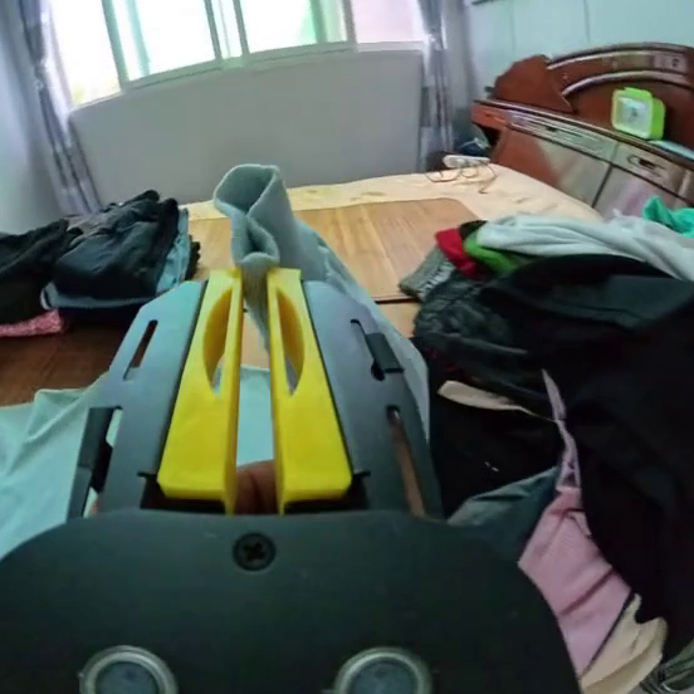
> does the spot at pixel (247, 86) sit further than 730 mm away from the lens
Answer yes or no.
Yes.
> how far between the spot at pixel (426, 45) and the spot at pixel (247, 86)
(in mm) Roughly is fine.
About 1053 mm.
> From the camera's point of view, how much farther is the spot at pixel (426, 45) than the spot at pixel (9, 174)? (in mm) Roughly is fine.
About 393 mm.
